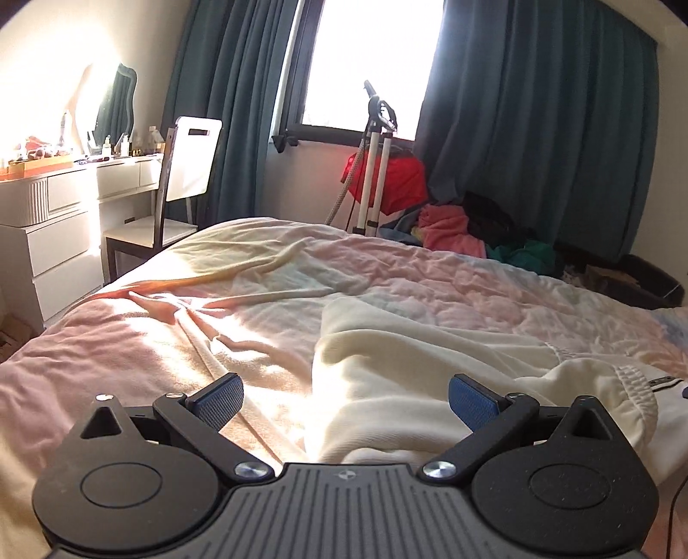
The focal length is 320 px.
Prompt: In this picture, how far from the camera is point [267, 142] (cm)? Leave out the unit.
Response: 163.4

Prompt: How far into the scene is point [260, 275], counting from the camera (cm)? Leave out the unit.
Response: 47.9

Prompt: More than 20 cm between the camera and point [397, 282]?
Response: Yes.

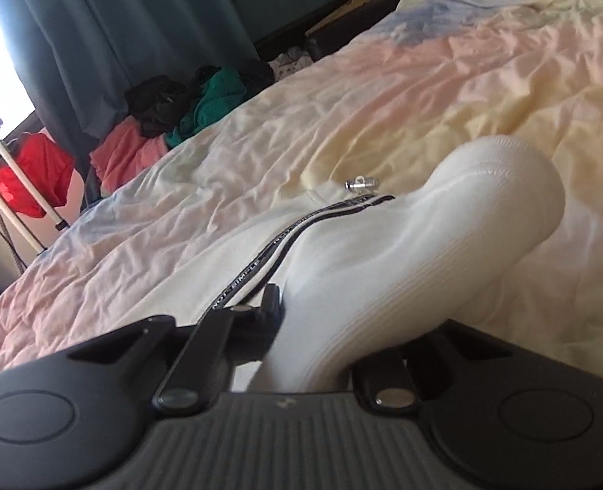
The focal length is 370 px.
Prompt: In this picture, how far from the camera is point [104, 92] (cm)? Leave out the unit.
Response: 129.0

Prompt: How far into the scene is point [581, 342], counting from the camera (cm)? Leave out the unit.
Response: 14.5

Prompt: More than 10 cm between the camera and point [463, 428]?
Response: No.

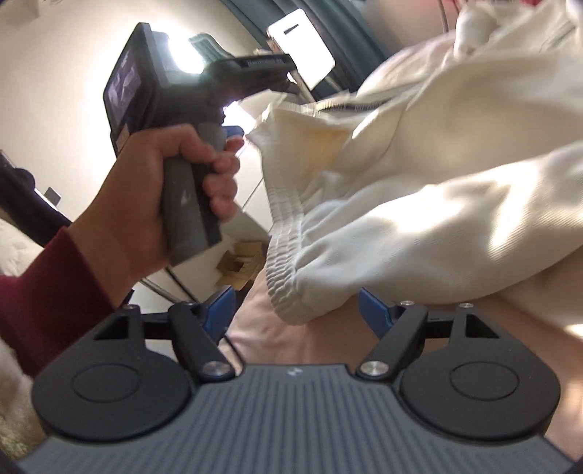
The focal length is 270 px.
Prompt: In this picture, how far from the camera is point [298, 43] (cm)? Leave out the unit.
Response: 107.5

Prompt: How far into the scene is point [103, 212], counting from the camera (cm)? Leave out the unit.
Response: 15.3

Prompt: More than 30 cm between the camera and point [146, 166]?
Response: No.

